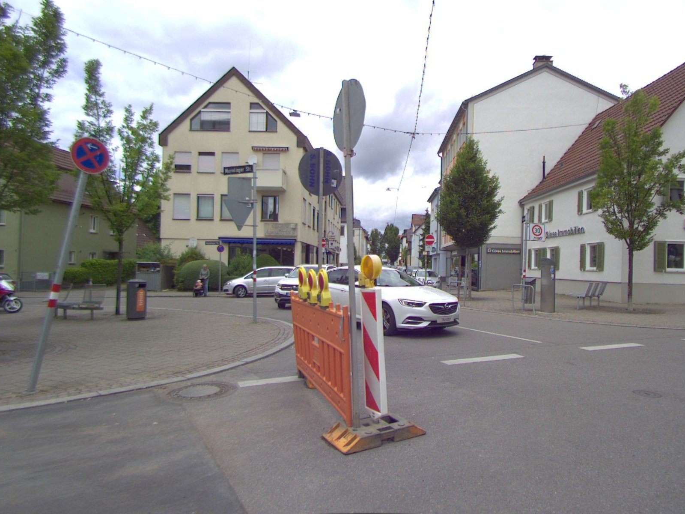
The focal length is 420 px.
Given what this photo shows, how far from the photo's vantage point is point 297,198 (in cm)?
2945

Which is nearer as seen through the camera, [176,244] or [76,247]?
[176,244]

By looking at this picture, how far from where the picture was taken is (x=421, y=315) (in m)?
8.41

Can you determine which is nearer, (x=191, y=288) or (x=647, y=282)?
(x=647, y=282)

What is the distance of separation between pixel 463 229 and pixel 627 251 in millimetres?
6300

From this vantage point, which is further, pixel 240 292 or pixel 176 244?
pixel 176 244

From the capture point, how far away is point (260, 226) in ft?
97.5

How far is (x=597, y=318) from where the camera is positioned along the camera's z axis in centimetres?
1114

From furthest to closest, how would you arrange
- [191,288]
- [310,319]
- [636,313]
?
1. [191,288]
2. [636,313]
3. [310,319]

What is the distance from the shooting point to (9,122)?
6.64 meters

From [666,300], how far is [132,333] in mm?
18597

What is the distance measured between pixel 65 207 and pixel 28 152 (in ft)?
100

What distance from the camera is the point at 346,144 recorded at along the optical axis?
11.7ft

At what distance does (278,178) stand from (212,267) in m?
6.90

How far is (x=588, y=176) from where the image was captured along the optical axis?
1855 centimetres

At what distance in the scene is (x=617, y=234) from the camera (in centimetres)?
1411

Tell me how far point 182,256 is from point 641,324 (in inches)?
972

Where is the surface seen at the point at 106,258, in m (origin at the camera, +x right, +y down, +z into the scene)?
(-17.99, 0.07, 33.50)

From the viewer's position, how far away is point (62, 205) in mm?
32916

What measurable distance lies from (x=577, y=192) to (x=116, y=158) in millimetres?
18941

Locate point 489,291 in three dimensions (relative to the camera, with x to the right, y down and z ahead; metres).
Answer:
(7.89, 1.76, 22.13)

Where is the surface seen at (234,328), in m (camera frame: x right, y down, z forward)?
(-2.37, 1.51, 9.43)

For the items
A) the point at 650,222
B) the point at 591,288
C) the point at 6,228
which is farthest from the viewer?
the point at 6,228
